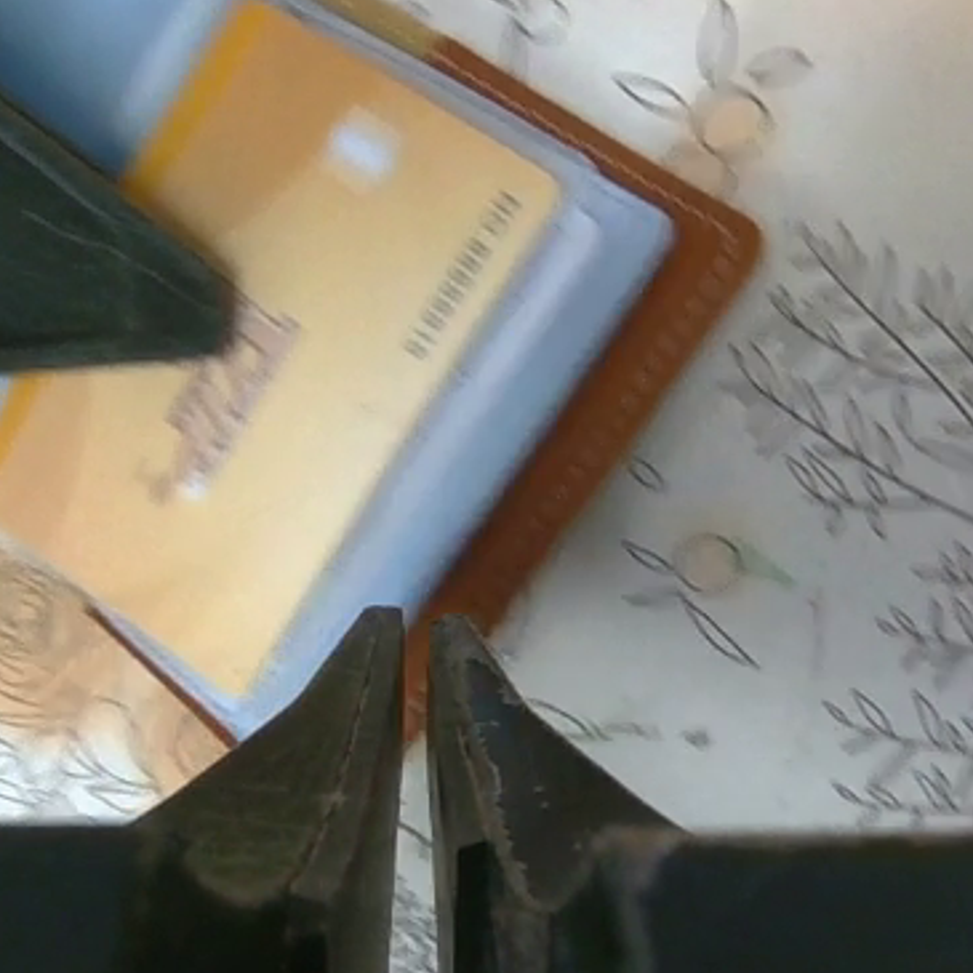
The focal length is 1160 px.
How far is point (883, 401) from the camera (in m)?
0.15
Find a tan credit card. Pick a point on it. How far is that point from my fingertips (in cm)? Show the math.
Where the fingertips would meet: pixel (412, 641), depth ≈ 14.9 cm
Tan credit card: pixel (177, 478), depth ≈ 16.4 cm
Ahead = object depth − fingertip depth = 16.4 − 14.9 = 1.5 cm
Right of the fingertips ≈ -3.4 cm
Down from the fingertips ≈ -2.1 cm
Distance = √(ahead² + right² + down²) = √(1.5² + (-3.4)² + (-2.1)²) = 4.3 cm
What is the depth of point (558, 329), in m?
0.15
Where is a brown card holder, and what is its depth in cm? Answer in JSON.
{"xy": [702, 273], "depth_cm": 15.1}
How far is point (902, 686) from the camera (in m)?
0.14
